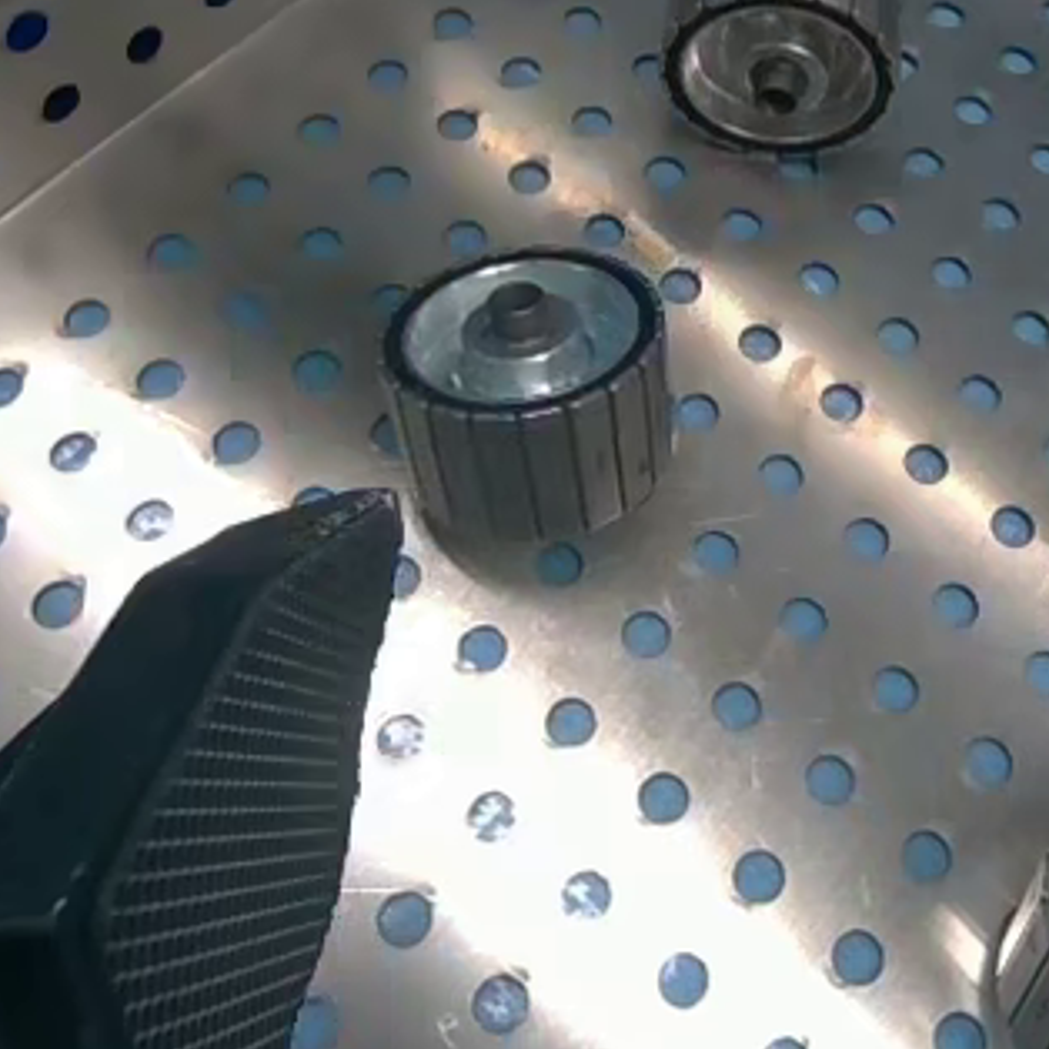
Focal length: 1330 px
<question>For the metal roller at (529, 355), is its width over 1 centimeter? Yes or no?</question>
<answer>yes</answer>
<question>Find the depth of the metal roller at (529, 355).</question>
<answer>177 millimeters.</answer>
